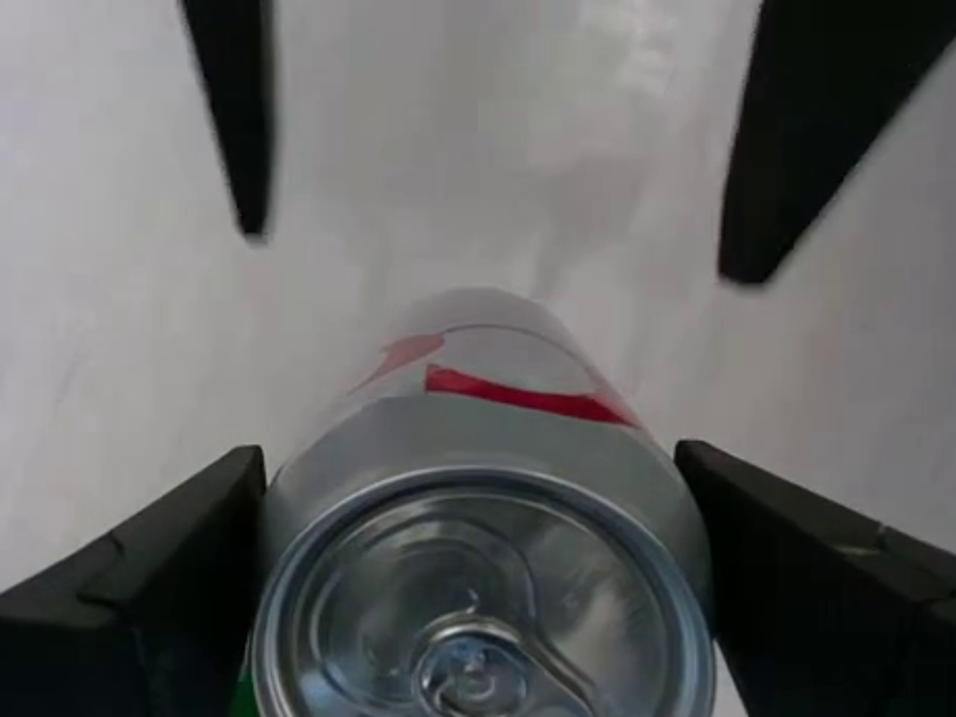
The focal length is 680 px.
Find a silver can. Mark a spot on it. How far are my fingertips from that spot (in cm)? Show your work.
Where the fingertips would meet: at (473, 489), depth ~ 10.9 cm
Silver can: at (487, 562), depth ~ 7.9 cm
Ahead = object depth - fingertip depth = 7.9 - 10.9 = -3.0 cm
Right of the fingertips ~ -0.1 cm
Down from the fingertips ~ 0.3 cm
Straight-line distance = sqrt(ahead**2 + right**2 + down**2) = sqrt((-3.0)**2 + (-0.1)**2 + 0.3**2) = 3.0 cm
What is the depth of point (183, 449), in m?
0.236
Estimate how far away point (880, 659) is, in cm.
6.4
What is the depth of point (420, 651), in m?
0.079
